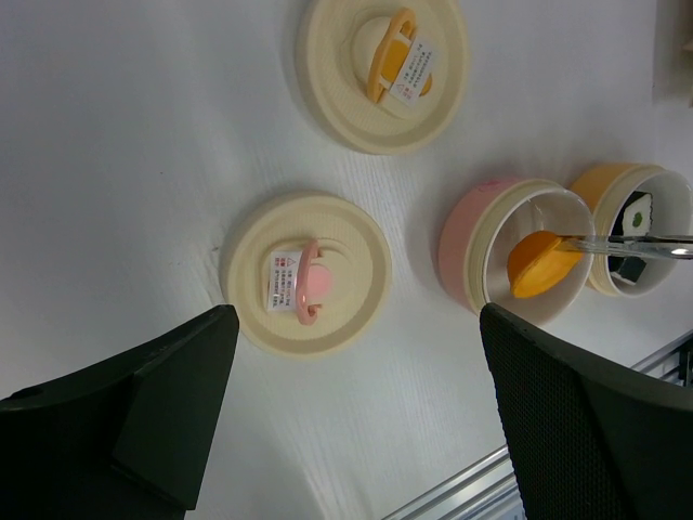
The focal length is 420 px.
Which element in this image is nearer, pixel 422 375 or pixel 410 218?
pixel 410 218

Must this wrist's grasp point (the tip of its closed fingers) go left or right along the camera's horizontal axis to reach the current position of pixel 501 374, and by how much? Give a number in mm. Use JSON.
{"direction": "right", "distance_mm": 44}

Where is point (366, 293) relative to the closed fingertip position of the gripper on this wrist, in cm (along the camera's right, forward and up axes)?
(1.0, 16.0, -0.4)

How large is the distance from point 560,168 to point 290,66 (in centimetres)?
24.7

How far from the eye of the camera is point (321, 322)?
300 millimetres

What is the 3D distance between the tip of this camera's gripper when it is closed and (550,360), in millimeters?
70

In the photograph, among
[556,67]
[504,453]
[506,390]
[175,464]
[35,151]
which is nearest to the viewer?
[175,464]

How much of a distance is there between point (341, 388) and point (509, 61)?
0.282 m

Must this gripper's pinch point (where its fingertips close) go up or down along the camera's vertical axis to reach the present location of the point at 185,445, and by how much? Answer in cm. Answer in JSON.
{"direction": "down", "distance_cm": 2.8}

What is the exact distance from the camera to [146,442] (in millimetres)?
88

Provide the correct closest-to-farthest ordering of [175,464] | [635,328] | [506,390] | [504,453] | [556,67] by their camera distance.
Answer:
1. [175,464]
2. [506,390]
3. [556,67]
4. [504,453]
5. [635,328]

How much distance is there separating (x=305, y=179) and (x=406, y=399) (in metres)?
0.209

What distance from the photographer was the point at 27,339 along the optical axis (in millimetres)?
239

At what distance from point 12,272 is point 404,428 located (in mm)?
309

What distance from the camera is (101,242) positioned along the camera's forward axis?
0.241 m

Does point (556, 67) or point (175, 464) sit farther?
point (556, 67)

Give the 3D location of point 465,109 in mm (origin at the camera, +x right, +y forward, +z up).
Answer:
(84, 312, 112)

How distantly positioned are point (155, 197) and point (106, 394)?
0.195m

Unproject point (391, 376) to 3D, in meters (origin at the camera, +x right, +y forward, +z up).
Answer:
(0.033, 0.352, -0.096)

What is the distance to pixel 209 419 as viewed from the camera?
124 mm

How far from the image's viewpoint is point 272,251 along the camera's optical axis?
0.883 feet

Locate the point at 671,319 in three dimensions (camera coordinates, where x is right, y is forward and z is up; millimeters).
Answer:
(384, 501, -70)

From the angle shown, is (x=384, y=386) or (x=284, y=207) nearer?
(x=284, y=207)

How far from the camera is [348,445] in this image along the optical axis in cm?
35.3

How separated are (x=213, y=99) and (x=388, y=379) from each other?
0.809ft

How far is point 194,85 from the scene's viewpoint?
23.8cm

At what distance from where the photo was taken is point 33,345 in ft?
0.791
